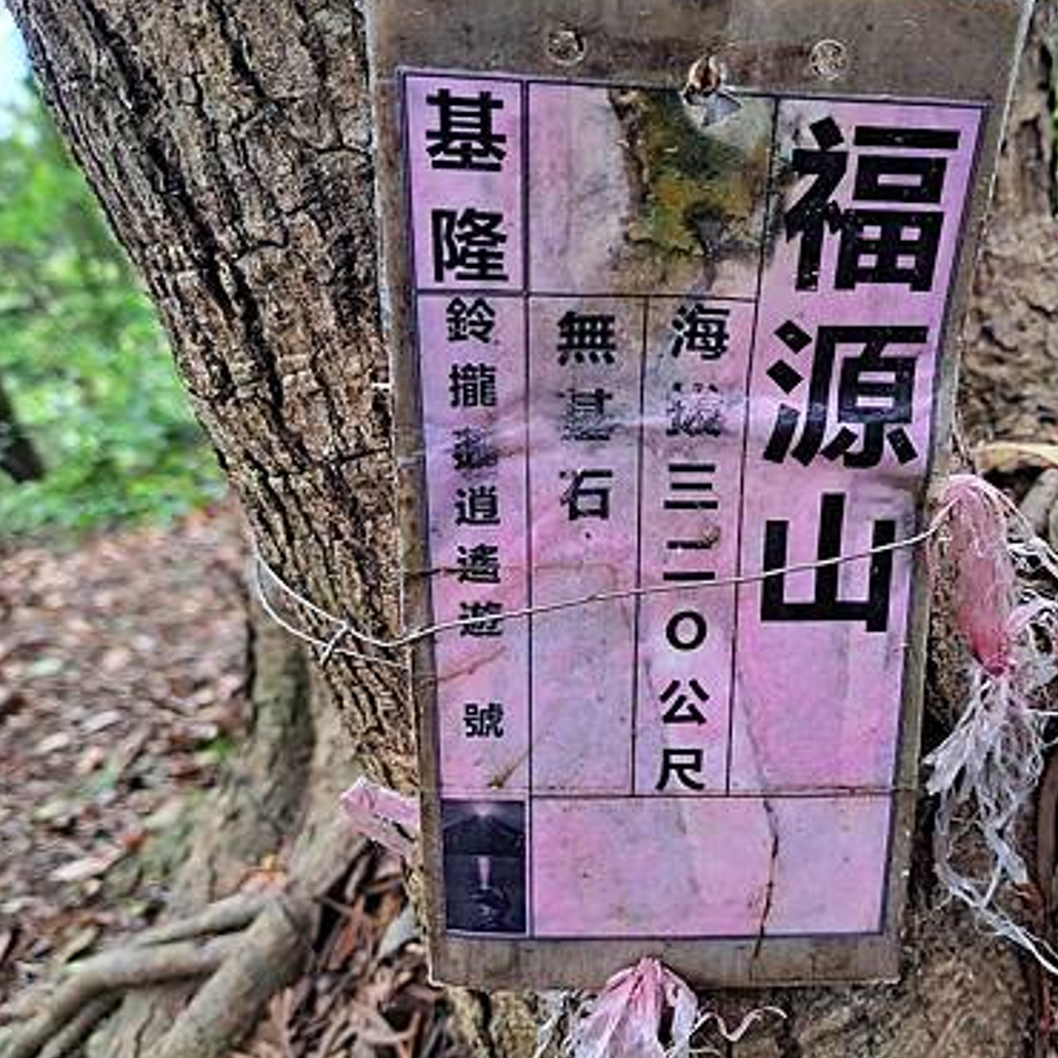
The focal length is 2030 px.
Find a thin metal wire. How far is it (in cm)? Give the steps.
Pixel: (521, 613)
Opposite edges: (270, 619), (945, 521)
Span in pixels = sqrt((945 - 270)^2 + (619 - 521)^2) = 682 px
Physical span ≈ 18.9 cm
Distance from the camera = focal length * physical span / span in pixels = 2030 * 18.9 / 682 = 56.3 cm
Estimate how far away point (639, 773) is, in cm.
54.5
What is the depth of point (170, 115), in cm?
50.6
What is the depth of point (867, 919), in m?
0.56
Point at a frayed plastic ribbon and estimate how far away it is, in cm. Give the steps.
Pixel: (1010, 719)
Opposite edges: (970, 478), (1056, 976)
Span in pixels = sqrt((1056 - 970)^2 + (976 - 478)^2) = 505 px
Physical span ≈ 14.0 cm
Distance from the camera = focal length * physical span / span in pixels = 2030 * 14.0 / 505 = 56.3 cm
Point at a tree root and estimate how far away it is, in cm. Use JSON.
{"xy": [104, 993], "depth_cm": 84.4}
